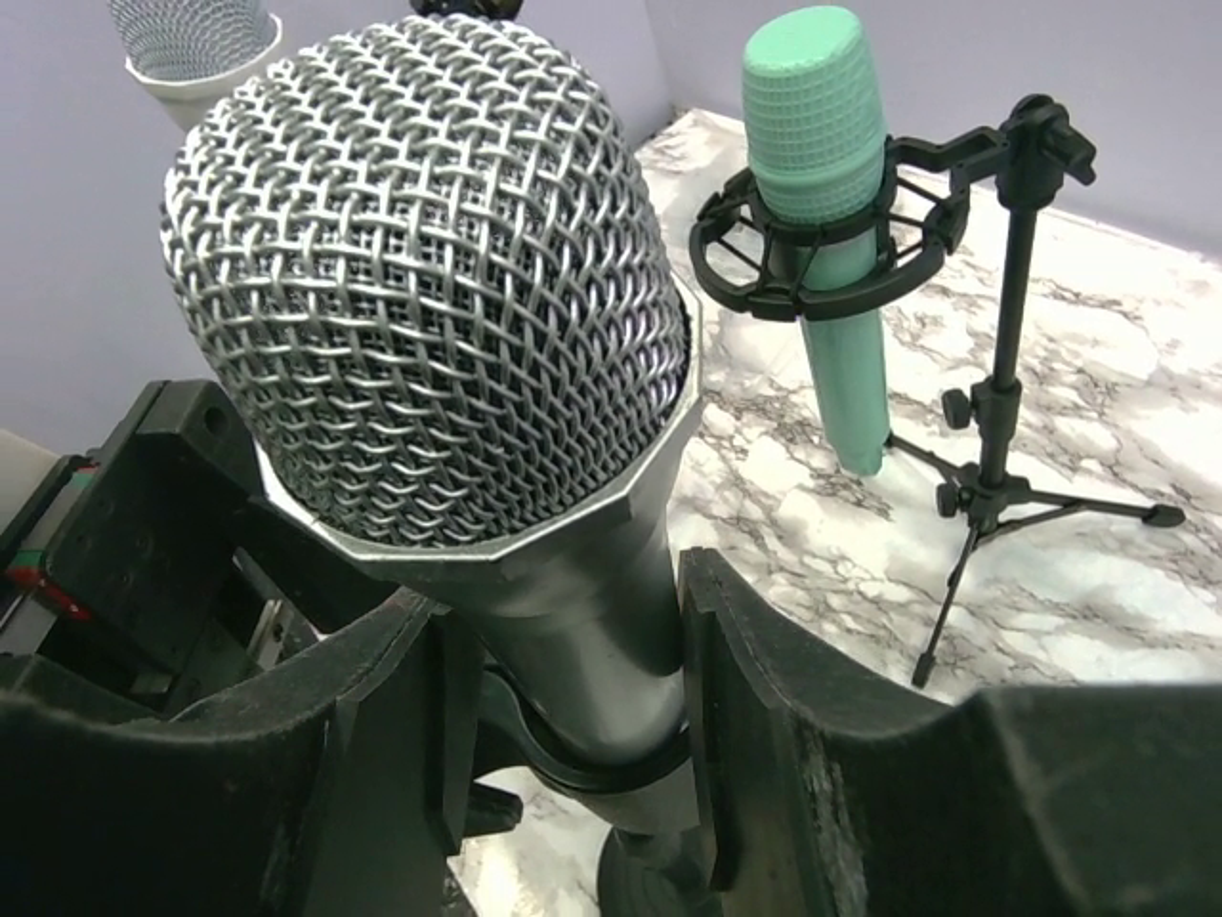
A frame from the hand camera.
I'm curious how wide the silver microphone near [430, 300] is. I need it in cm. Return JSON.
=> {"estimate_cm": 5.1}
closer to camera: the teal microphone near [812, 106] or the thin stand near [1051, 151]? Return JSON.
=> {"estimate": "teal microphone"}
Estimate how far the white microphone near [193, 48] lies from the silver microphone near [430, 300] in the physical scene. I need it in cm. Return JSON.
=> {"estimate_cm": 22.3}
